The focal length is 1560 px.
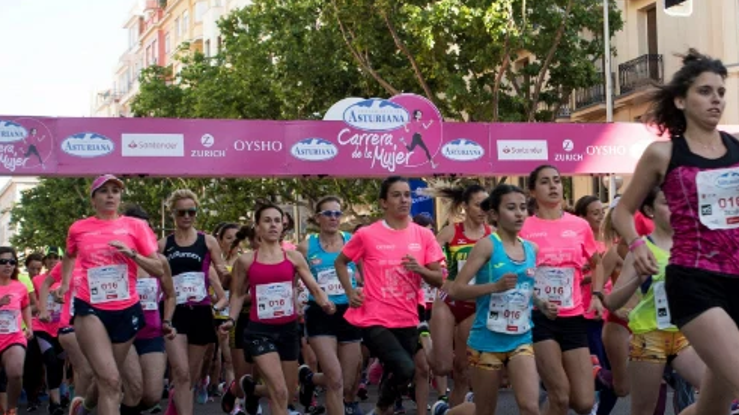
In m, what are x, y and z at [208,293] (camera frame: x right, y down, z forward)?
(-1.34, 0.73, 13.47)

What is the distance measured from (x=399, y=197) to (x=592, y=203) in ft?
9.54

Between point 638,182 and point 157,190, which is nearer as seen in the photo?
point 638,182

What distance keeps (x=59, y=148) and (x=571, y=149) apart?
9.87 m

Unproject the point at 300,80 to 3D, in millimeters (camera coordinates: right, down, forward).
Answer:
(-1986, -3707, 46116)

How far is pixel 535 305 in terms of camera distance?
27.4 ft

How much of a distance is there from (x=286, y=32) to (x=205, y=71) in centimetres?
1474

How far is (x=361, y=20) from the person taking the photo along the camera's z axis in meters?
43.6

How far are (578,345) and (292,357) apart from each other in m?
3.53

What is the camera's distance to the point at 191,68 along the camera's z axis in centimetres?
6155

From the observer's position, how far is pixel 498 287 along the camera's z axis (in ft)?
27.4

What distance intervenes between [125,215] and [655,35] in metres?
36.6

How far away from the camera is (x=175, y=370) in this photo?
11.9 meters

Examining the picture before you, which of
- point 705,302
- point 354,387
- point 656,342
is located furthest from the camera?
point 354,387

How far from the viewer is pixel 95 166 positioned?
96.2ft

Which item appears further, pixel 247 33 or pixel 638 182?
pixel 247 33

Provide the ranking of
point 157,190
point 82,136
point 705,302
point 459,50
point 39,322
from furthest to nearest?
point 157,190 > point 459,50 > point 82,136 > point 39,322 > point 705,302

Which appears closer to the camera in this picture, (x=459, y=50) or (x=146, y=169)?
(x=146, y=169)

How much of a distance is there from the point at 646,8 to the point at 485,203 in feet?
119

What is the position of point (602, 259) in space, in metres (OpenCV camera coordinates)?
(1.48, 0.33, 9.85)

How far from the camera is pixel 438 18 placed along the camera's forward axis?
4128 cm

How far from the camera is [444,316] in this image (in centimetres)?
1149

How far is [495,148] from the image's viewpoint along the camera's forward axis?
31.1m
